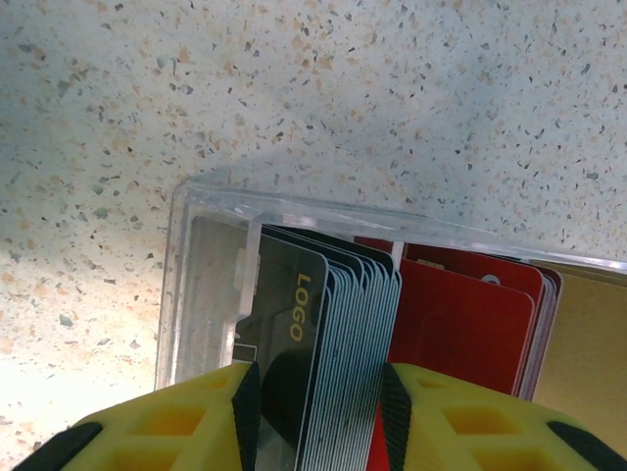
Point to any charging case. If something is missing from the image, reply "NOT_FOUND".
NOT_FOUND
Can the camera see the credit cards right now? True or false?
true
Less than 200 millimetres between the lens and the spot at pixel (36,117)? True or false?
true
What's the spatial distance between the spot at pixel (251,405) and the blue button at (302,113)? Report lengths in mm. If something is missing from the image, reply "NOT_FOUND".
NOT_FOUND
